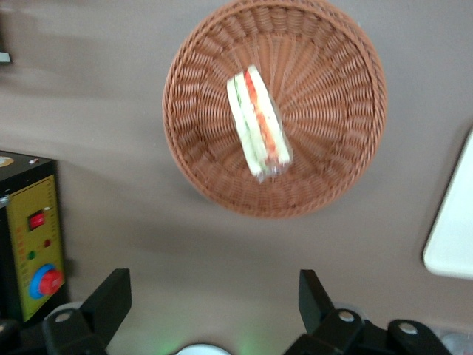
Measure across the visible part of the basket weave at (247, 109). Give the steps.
True size ~ 28.9 cm
Opposite edges: (163, 109), (386, 109)
Size in the image = 386 - 163 = 223 px
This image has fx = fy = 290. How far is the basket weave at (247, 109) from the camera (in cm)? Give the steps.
Distance = focal length * true size / size in the image = 290 * 28.9 / 223 = 37.6 cm
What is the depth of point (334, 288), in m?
0.528
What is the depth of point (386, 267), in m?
0.503
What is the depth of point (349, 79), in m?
0.384
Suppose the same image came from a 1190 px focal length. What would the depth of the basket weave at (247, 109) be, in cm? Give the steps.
Distance = focal length * true size / size in the image = 1190 * 28.9 / 223 = 154.2 cm
